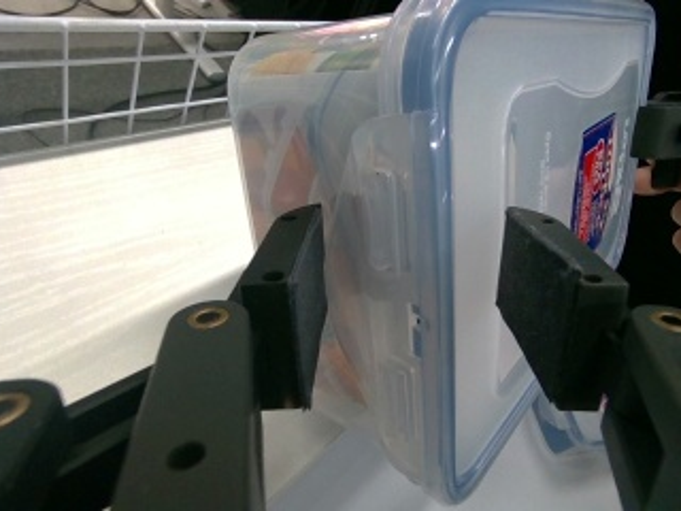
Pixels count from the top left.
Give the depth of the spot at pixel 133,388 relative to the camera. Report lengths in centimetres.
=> 7.7
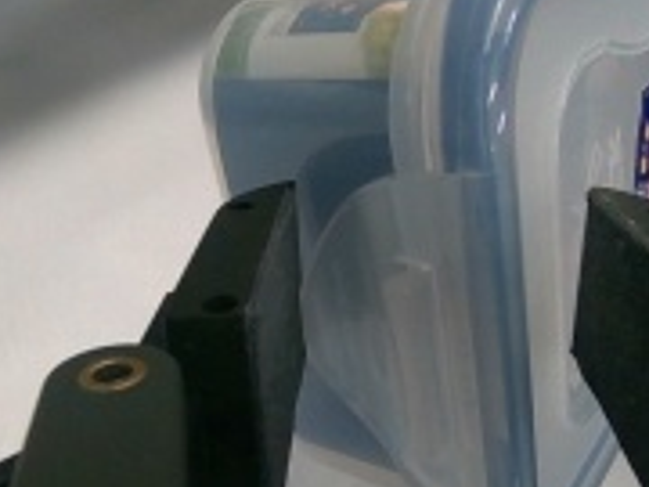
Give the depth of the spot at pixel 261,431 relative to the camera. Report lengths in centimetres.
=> 8.2
